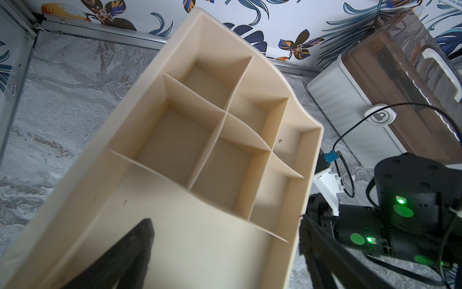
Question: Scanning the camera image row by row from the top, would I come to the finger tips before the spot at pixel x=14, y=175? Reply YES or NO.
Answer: NO

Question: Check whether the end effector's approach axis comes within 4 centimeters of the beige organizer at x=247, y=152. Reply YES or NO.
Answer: YES

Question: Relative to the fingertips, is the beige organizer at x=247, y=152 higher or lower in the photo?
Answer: higher

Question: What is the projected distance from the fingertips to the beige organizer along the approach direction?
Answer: 7.2 centimeters

